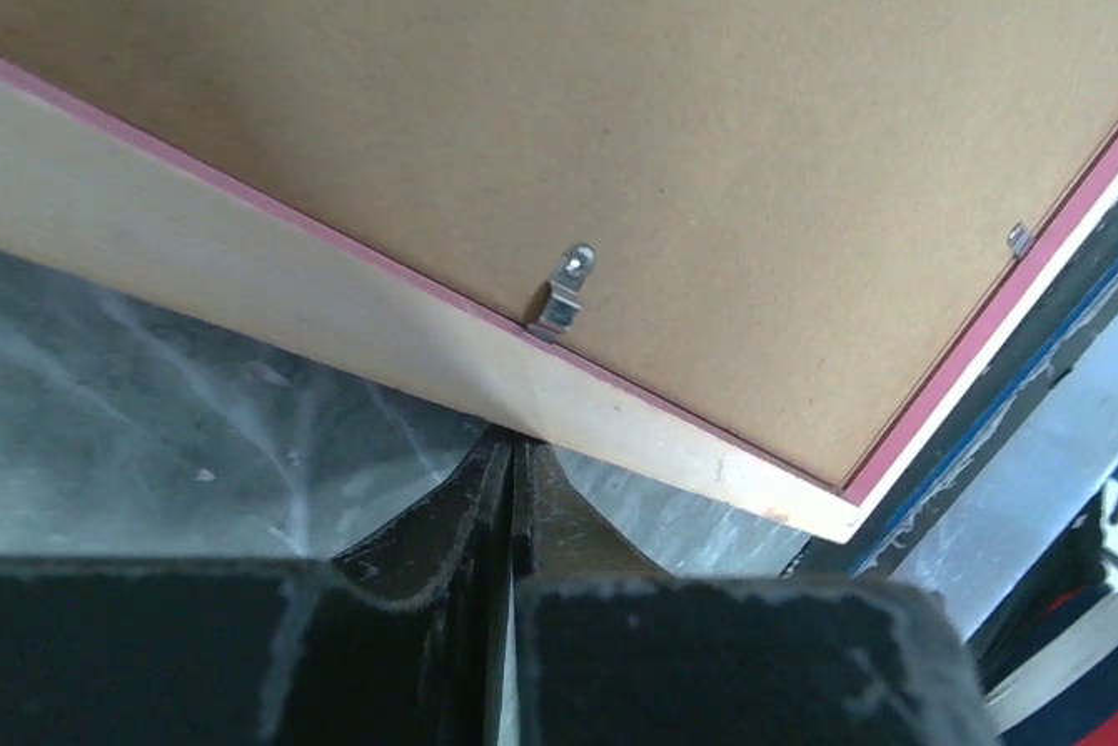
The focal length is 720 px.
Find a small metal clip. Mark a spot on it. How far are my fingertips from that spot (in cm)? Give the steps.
Where the fingertips would meet: pixel (515, 435), depth ≈ 14.9 cm
Small metal clip: pixel (549, 327), depth ≈ 13.2 cm
Forward = object depth - fingertip depth = 13.2 - 14.9 = -1.7 cm
Right of the fingertips ≈ 0.7 cm
Down from the fingertips ≈ -2.2 cm
Distance = √(forward² + right² + down²) = √((-1.7)² + 0.7² + (-2.2)²) = 2.9 cm
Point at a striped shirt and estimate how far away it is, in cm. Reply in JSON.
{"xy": [1115, 683], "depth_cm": 81.3}
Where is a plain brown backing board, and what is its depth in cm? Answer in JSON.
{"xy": [790, 119], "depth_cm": 14.5}
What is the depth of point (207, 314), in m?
0.092
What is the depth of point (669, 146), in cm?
13.0
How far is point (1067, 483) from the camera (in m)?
0.585
